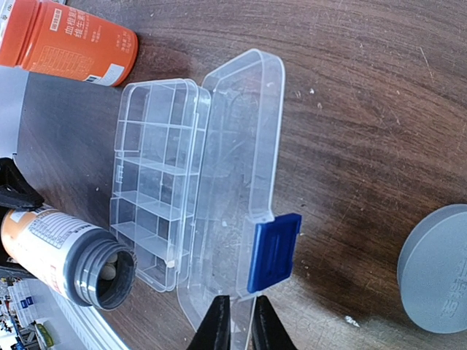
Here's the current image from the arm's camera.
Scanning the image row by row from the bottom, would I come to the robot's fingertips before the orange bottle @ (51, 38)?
Yes
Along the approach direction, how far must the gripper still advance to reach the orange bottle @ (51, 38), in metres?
0.073 m
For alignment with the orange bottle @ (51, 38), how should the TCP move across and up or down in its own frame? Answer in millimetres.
Left 121 mm and up 122 mm
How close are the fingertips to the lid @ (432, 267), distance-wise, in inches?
3.0 in
